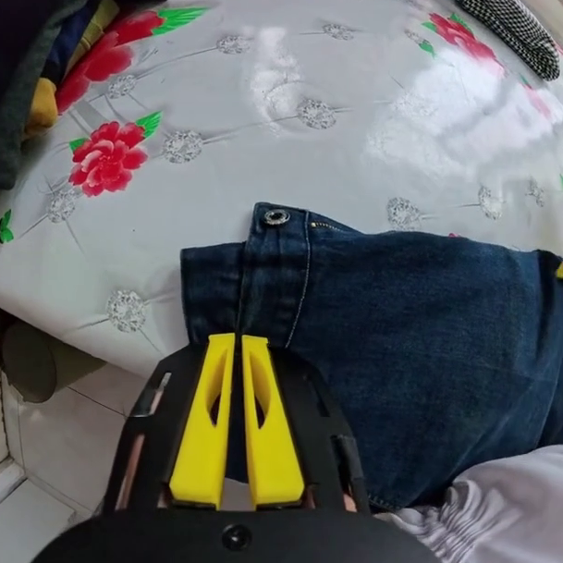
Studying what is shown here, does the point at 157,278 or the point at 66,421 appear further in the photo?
the point at 66,421

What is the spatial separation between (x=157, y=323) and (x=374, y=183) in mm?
238

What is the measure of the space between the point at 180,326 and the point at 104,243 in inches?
4.30

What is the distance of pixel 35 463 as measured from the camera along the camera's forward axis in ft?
3.342

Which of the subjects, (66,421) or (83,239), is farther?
(66,421)

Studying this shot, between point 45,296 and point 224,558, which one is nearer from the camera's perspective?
point 224,558

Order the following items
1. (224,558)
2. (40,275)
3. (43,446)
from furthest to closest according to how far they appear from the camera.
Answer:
1. (43,446)
2. (40,275)
3. (224,558)

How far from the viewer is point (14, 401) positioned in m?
1.071

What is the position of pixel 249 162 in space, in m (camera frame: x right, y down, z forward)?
(-0.027, -0.110, 0.229)

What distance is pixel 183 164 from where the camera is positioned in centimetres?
22.3

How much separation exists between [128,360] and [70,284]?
9.6 cm

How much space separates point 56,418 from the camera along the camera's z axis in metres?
1.073

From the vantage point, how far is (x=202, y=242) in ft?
0.707

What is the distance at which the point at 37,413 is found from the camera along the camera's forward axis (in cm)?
106.9

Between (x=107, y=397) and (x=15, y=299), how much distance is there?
125.3 centimetres

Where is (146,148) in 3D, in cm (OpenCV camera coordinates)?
(-12.6, -13.8, 22.2)

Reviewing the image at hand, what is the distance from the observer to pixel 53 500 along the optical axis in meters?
0.979

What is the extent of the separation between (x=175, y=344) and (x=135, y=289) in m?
0.061

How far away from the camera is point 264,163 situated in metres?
0.231

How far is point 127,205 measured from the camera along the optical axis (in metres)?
0.213

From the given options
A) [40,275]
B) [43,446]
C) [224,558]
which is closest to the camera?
[224,558]

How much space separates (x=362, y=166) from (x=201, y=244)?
0.551 feet

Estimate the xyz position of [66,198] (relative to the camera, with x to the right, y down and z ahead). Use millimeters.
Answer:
(-215, -99, 207)
